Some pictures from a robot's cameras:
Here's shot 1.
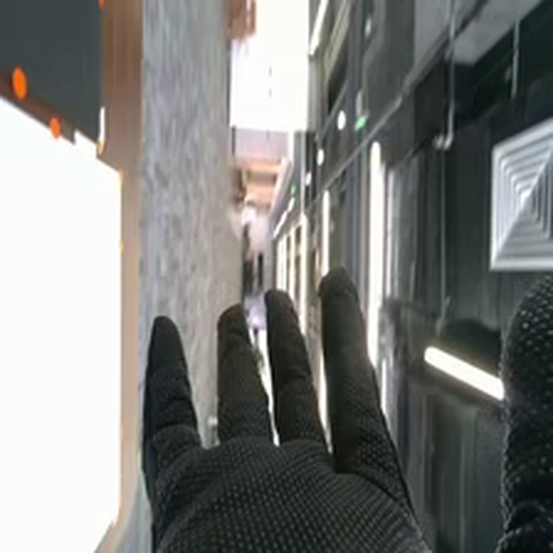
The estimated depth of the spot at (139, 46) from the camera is 19.5 in.
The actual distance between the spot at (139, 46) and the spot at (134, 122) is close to 3.3 in.
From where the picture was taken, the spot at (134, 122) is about 18.8 in away.
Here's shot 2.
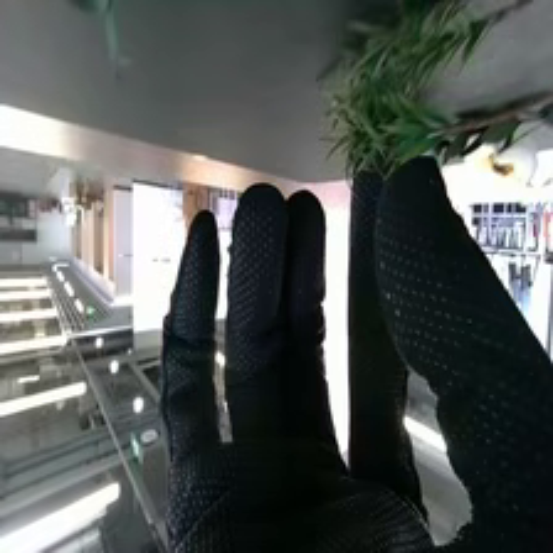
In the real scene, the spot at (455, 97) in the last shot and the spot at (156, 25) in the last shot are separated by 5.5 in, point to point.
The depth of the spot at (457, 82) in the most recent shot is 5.0 in.
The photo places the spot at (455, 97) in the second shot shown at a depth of 5.5 in.
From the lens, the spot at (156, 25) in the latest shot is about 4.2 in away.
